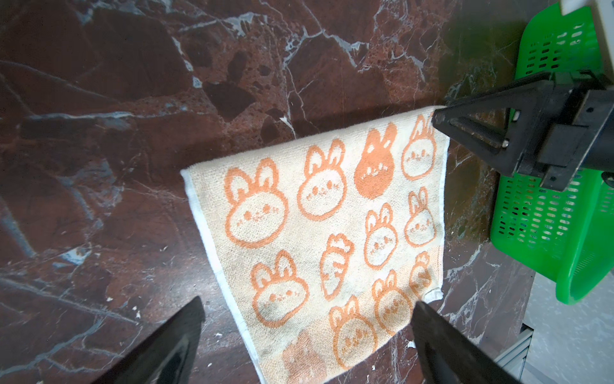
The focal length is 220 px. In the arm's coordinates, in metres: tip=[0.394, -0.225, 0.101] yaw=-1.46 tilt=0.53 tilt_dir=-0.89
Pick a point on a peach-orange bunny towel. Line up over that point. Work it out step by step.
Peach-orange bunny towel: pixel (318, 213)
Going straight down, the gripper lands at: (255, 241)
Gap right in the picture ≈ 0.056 m
Gap up in the picture ≈ 0.014 m
Picture right, in the arm's axes = (cos(yaw), sin(yaw)) = (cos(-1.46), sin(-1.46)) = (0.111, -0.994)
Picture up, in the arm's axes = (-sin(yaw), cos(yaw)) = (0.994, 0.111)
Move = gap right · picture right + gap up · picture up = 0.056 · (0.111, -0.994) + 0.014 · (0.994, 0.111) = (0.020, -0.054) m
Target = tip + move = (0.394, -0.225) + (0.020, -0.054) = (0.414, -0.279) m
Distance to move = √(0.020² + (-0.054)²) = 0.058 m
Lined up before the move (within 0.02 m)? 0.058 ≥ 0.02, so no
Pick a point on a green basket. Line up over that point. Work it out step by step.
Green basket: pixel (553, 229)
Going straight down, the gripper lands at: (255, 241)
Gap right in the picture ≈ 0.345 m
Gap up in the picture ≈ -0.025 m, after correcting for the viewing angle (in raw pixels, the point is above the landing spot)
Picture right, in the arm's axes = (cos(yaw), sin(yaw)) = (cos(-1.46), sin(-1.46)) = (0.111, -0.994)
Picture up, in the arm's axes = (-sin(yaw), cos(yaw)) = (0.994, 0.111)
Move = gap right · picture right + gap up · picture up = 0.345 · (0.111, -0.994) + (-0.025) · (0.994, 0.111) = (0.013, -0.346) m
Target = tip + move = (0.394, -0.225) + (0.013, -0.346) = (0.407, -0.571) m
Distance to move = √(0.013² + (-0.346)²) = 0.346 m
Lined up before the move (within 0.02 m)? 0.346 ≥ 0.02, so no
